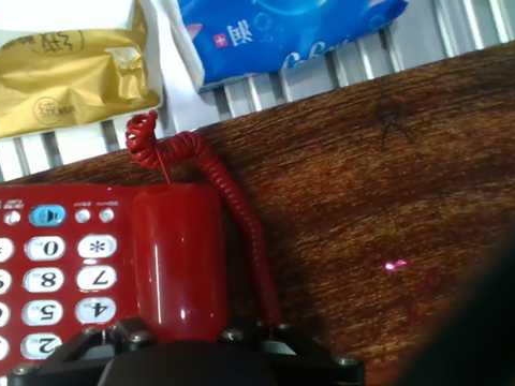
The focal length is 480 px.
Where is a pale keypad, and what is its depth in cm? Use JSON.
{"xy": [42, 281], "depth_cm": 28.9}
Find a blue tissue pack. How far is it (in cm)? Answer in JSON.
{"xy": [278, 32], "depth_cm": 29.4}
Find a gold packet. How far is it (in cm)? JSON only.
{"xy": [31, 70], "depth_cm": 29.3}
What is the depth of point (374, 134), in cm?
33.1
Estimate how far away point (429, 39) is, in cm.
33.5
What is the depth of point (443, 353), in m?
0.330
